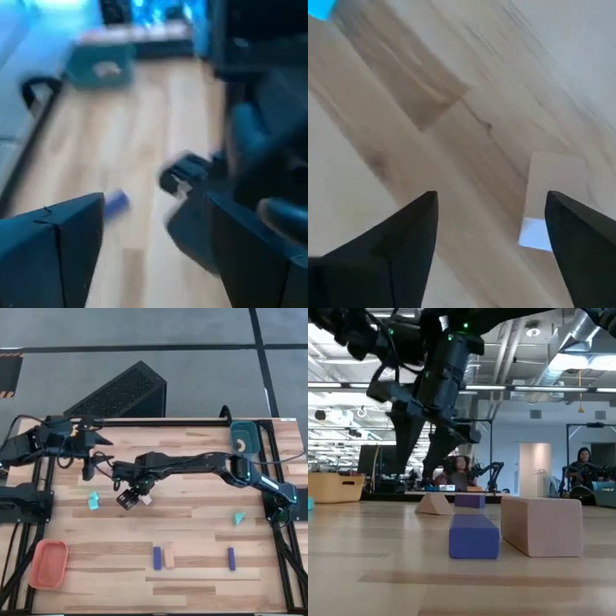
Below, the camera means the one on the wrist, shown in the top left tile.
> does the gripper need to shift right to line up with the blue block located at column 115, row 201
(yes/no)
no
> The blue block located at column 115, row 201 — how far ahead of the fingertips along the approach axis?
26.6 centimeters
